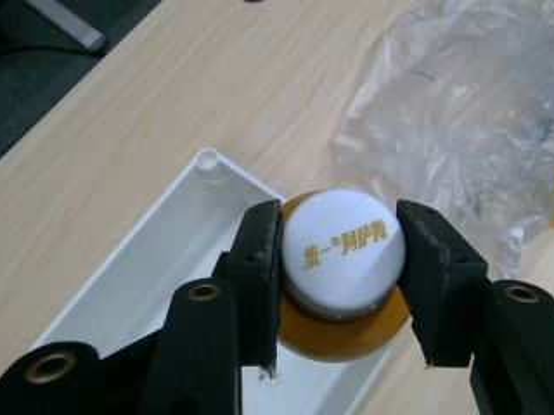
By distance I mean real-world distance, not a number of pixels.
The distance of the spot at pixel x=243, y=270 from the spot at pixel x=225, y=54 is about 404 mm.
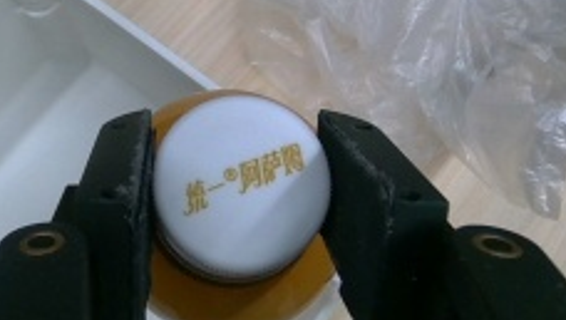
The distance of the spot at pixel x=314, y=112 from the spot at pixel x=453, y=160 is about 78 mm.
